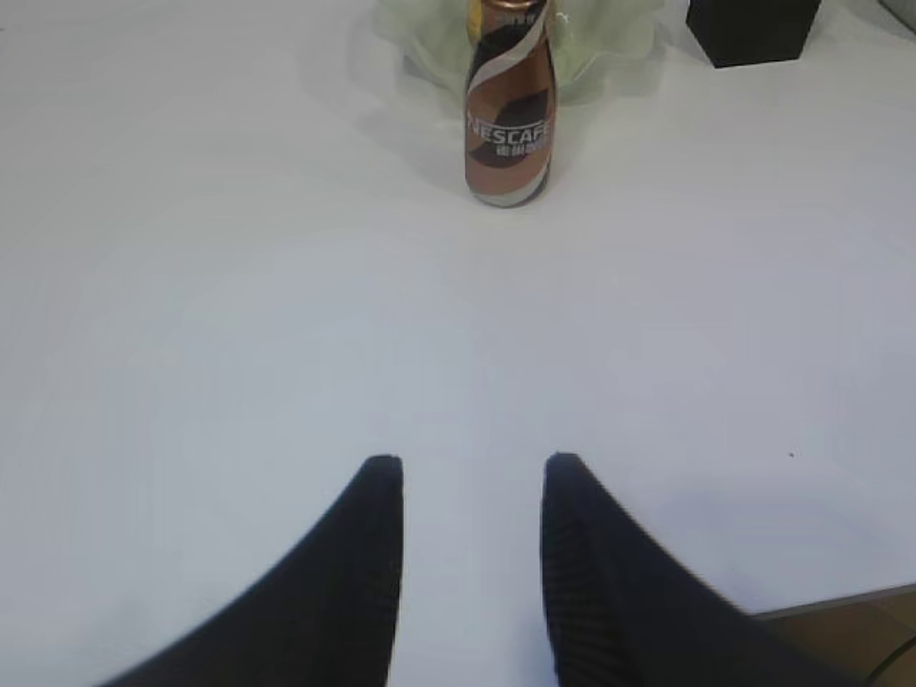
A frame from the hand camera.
distance, fingertips to the brown plastic coffee bottle = 329 mm
